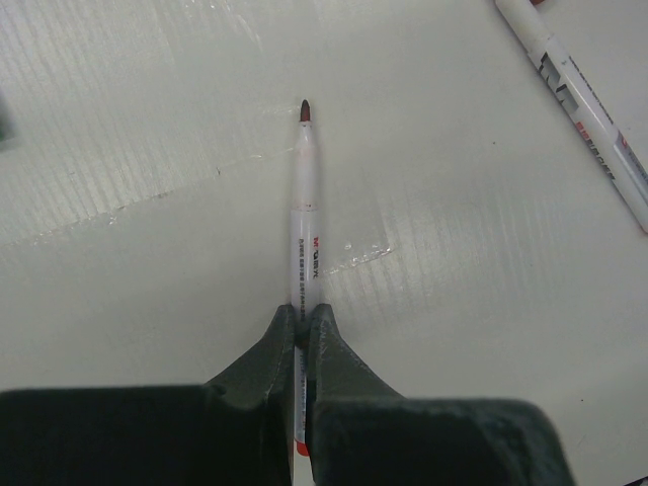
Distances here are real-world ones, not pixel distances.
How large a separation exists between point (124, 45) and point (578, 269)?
0.189m

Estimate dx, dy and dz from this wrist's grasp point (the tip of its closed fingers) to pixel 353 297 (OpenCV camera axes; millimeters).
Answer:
(18, -5, 5)

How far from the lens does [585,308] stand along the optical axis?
0.562 ft

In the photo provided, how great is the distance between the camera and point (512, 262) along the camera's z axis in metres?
0.160

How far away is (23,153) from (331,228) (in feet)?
0.335

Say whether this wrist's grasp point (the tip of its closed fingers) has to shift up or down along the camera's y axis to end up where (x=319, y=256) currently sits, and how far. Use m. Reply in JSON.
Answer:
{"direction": "up", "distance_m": 0.021}

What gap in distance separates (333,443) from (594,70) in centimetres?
16.8

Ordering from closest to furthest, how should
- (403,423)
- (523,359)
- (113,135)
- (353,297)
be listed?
(403,423), (113,135), (353,297), (523,359)

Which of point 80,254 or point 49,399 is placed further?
point 80,254

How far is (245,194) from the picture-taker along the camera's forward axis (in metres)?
0.137

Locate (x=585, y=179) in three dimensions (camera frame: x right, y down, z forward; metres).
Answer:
(0.102, -0.027, 0.155)

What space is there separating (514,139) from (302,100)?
8.0cm

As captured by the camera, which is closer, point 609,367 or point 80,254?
point 80,254

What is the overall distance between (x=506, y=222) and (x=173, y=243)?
126 millimetres

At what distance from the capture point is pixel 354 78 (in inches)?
5.20

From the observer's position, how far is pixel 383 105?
13.6 cm

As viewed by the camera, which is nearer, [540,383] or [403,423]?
[403,423]

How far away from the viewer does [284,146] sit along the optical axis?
134 millimetres

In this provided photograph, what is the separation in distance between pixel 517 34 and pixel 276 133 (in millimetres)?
90

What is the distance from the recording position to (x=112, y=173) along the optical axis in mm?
128

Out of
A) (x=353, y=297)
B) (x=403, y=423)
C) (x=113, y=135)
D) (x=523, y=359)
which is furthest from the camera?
(x=523, y=359)

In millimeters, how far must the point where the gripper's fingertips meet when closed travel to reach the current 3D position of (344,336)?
20

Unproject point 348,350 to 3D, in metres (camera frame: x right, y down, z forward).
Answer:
(0.005, 0.026, 0.100)

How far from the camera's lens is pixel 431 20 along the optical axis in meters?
0.131

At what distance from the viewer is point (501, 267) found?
0.523ft

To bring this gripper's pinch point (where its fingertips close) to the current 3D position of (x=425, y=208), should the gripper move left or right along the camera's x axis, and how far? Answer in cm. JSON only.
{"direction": "right", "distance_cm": 4.4}

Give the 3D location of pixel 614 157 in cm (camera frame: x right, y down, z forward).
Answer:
(10.8, -3.4, 14.8)
